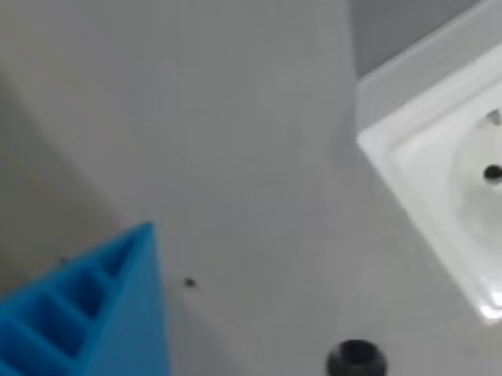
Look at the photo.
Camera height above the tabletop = 33.4 centimetres.
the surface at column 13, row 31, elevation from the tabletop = 0.0 centimetres.
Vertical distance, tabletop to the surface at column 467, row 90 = 4.5 centimetres.
